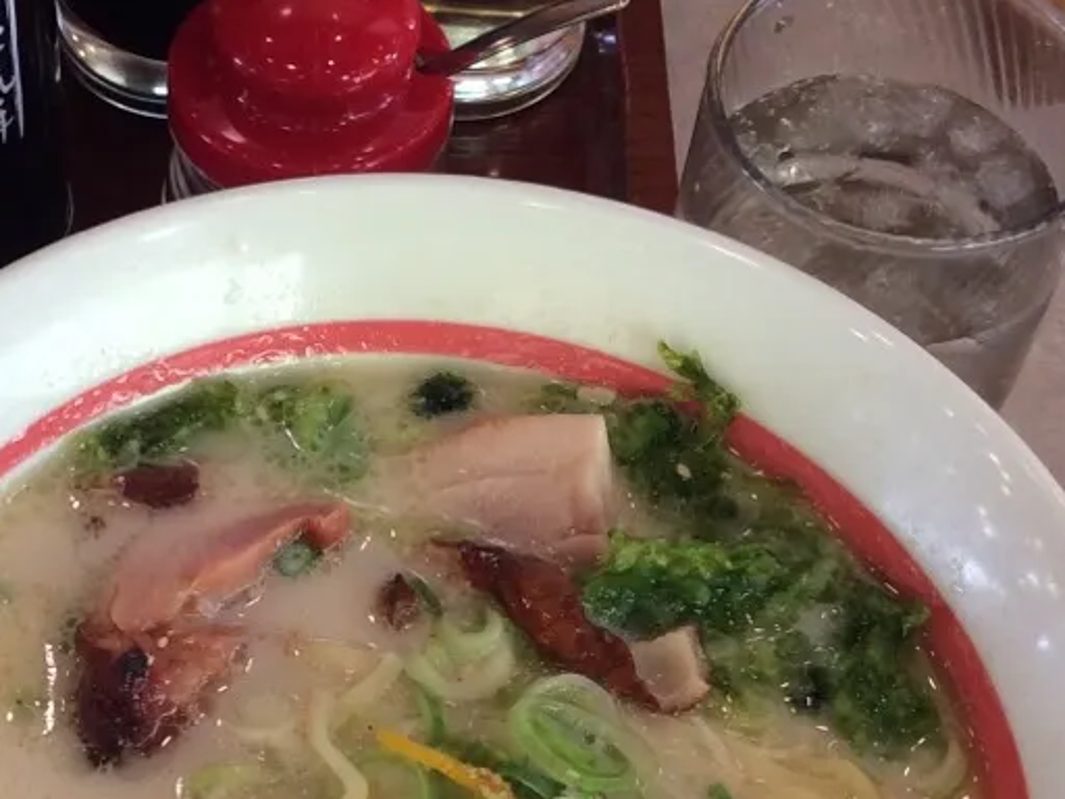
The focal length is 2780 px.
how far away is the drinking glass of water located at [910, 146] from the camera in this shot
Answer:
525 millimeters
